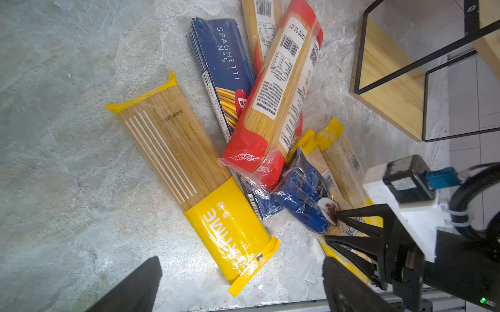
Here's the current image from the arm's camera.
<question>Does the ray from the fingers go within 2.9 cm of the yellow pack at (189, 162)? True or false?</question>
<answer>False</answer>
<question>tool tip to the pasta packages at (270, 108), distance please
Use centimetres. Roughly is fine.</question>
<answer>18 cm</answer>
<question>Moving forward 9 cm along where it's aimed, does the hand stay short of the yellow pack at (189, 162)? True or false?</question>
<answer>True</answer>
